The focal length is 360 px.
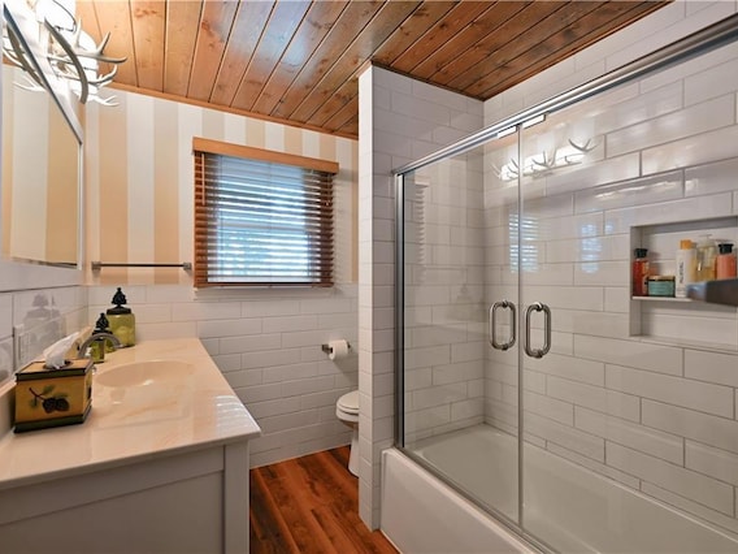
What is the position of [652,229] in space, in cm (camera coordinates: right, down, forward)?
(123, -21, 161)

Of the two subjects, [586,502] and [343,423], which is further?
[343,423]

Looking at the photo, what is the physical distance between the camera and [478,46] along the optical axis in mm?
1742

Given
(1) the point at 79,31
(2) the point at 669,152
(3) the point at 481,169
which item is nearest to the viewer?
(1) the point at 79,31

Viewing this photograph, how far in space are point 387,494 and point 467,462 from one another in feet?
1.51

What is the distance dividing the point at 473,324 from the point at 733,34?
1.53m

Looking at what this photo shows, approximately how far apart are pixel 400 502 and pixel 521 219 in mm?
1537

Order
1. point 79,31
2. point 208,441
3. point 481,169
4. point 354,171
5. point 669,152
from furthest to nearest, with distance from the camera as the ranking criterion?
point 354,171 > point 481,169 > point 669,152 > point 79,31 > point 208,441

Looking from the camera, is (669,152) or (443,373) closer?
(669,152)

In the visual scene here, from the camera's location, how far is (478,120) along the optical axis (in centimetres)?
228

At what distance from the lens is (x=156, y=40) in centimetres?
161

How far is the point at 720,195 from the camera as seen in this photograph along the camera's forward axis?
1.39 m

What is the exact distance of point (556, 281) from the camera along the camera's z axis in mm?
1881

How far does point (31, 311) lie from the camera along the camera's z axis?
104 centimetres

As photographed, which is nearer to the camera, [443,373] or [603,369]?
[603,369]

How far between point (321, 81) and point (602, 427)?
2.27 m

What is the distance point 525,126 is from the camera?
58.5 inches

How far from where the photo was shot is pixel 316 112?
2328mm

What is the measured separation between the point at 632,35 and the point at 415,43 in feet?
3.12

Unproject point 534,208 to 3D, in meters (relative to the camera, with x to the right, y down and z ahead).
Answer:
(0.87, -0.36, 1.93)

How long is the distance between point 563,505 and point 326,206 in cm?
211

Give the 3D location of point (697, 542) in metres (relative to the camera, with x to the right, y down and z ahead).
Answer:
(1.24, 1.01, 1.42)

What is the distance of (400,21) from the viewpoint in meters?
1.55
